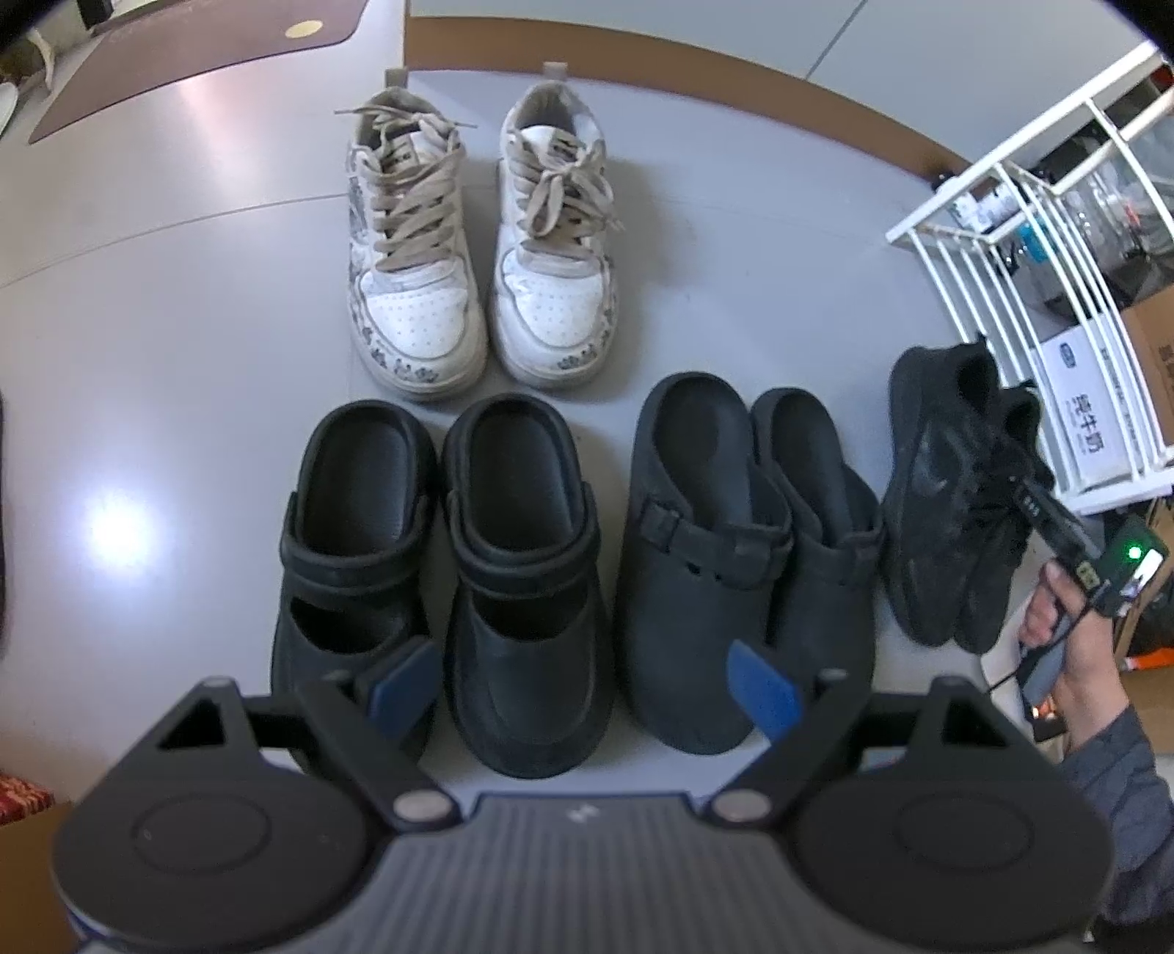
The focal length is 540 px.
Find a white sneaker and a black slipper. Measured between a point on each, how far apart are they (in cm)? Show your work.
White sneaker: at (417, 323), depth ≈ 35.6 cm
Black slipper: at (706, 534), depth ≈ 34.3 cm
Offset in the image plane ≈ 24.7 cm
Depth offset = 35.6 - 34.3 = 1.3 cm
Straight-line distance = √(offset in the image plane² + depth offset²) = √(24.7² + 1.3²) = 24.7 cm
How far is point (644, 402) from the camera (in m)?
0.428
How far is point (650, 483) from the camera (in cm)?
37.8
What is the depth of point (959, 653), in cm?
49.4
